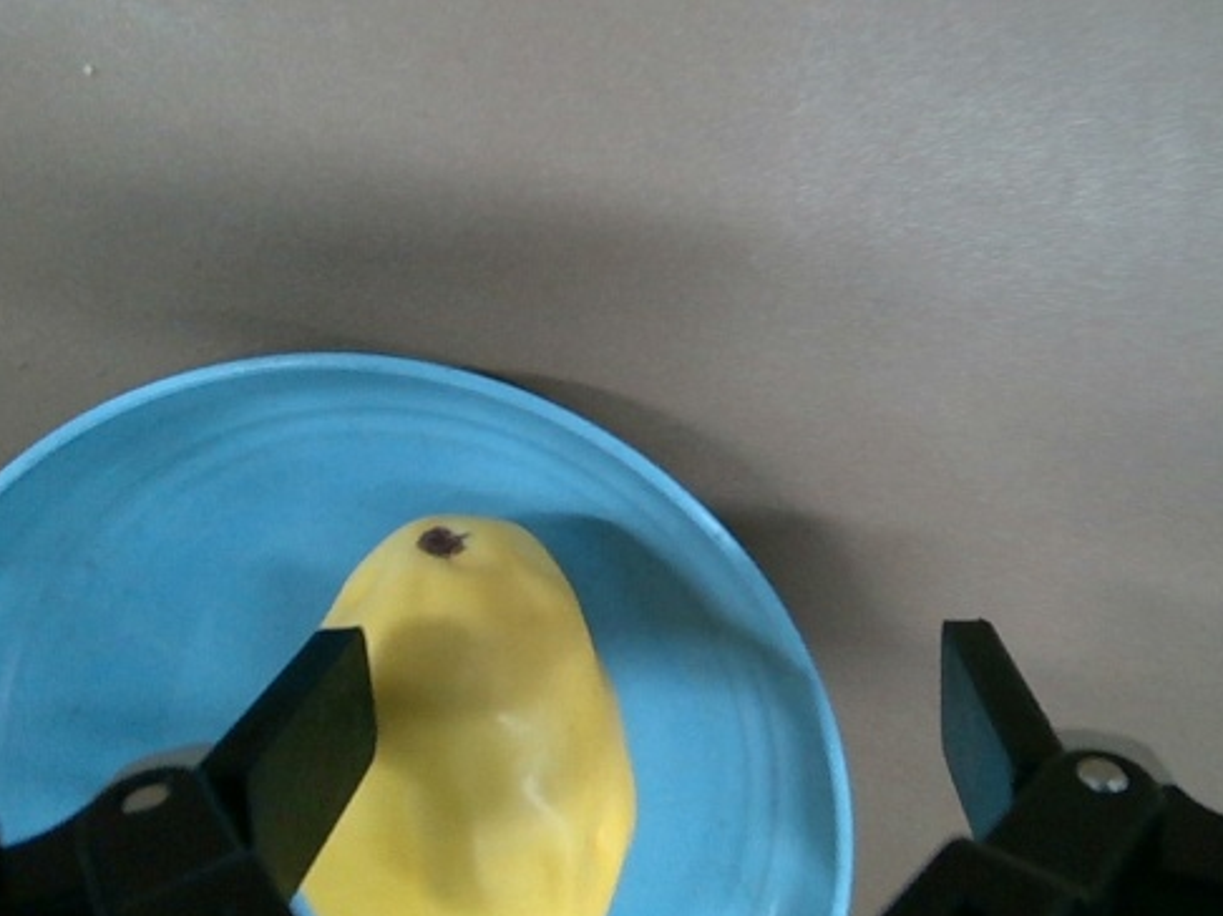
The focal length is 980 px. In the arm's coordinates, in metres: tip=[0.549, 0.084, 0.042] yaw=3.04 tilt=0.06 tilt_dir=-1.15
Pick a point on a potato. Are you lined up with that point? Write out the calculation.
Potato: pixel (489, 723)
Spot straight below the gripper: (675, 610)
Error right in the image ≈ -0.026 m
Error up in the image ≈ 0.000 m
Image right, in the arm's axes = (cos(yaw), sin(yaw)) = (cos(3.04), sin(3.04)) = (-0.995, 0.101)
Image up, in the arm's axes = (-sin(yaw), cos(yaw)) = (-0.101, -0.995)
Move = error right × image right + error up × image up = -0.026 × (-0.995, 0.101) + 0.000 × (-0.101, -0.995) = (0.026, -0.003) m
Target = tip + move = (0.549, 0.084) + (0.026, -0.003) = (0.575, 0.081) m
Length of the move = √(0.026² + (-0.003)²) = 0.026 m
Lined up (within 0.02 m)? 0.026 ≥ 0.02, so no
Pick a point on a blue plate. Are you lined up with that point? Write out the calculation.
Blue plate: pixel (142, 499)
Spot straight below the gripper: (675, 610)
Error right in the image ≈ -0.108 m
Error up in the image ≈ 0.023 m
Image right, in the arm's axes = (cos(yaw), sin(yaw)) = (cos(3.04), sin(3.04)) = (-0.995, 0.101)
Image up, in the arm's axes = (-sin(yaw), cos(yaw)) = (-0.101, -0.995)
Move = error right × image right + error up × image up = -0.108 × (-0.995, 0.101) + 0.023 × (-0.101, -0.995) = (0.105, -0.034) m
Target = tip + move = (0.549, 0.084) + (0.105, -0.034) = (0.654, 0.050) m
Length of the move = √(0.105² + (-0.034)²) = 0.110 m
Lined up (within 0.02 m)? 0.110 ≥ 0.02, so no
